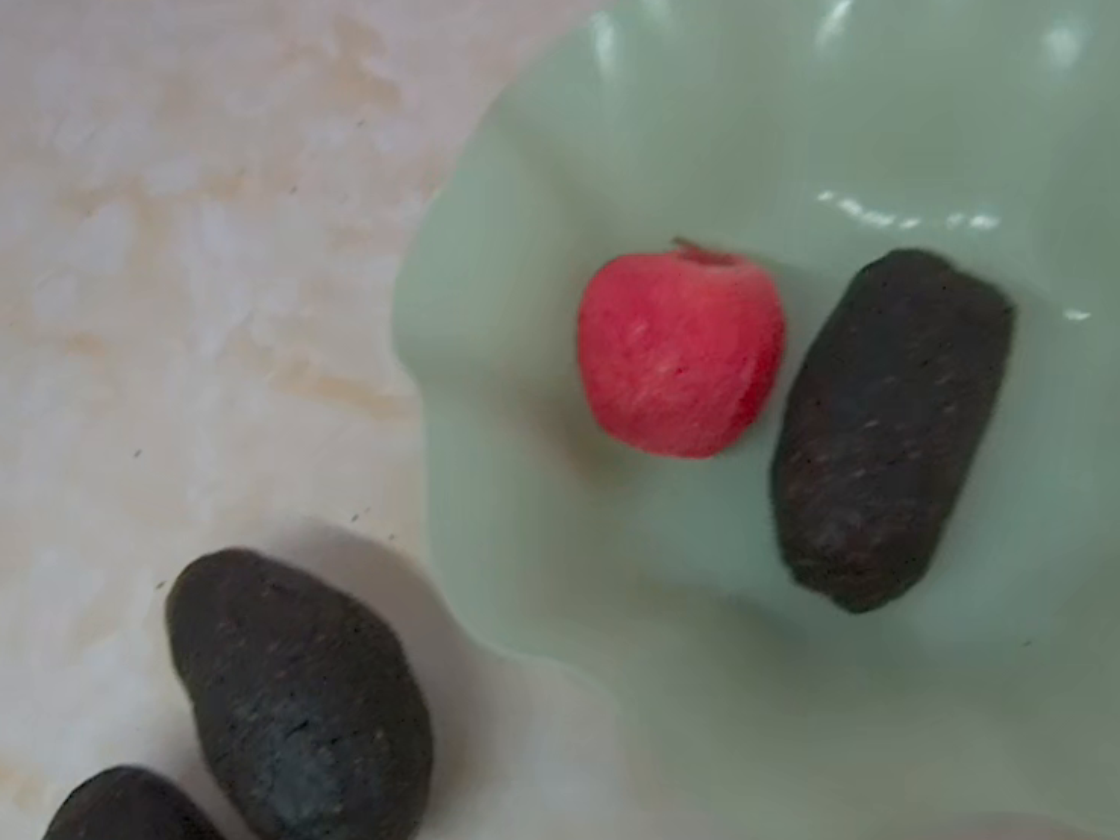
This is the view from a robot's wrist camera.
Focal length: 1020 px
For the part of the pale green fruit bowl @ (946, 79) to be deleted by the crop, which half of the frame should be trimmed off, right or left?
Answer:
right
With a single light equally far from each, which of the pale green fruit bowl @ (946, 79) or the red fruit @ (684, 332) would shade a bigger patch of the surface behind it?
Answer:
the pale green fruit bowl
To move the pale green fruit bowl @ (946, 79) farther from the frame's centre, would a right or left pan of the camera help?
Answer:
left
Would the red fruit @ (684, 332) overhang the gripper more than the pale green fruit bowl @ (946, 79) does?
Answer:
no
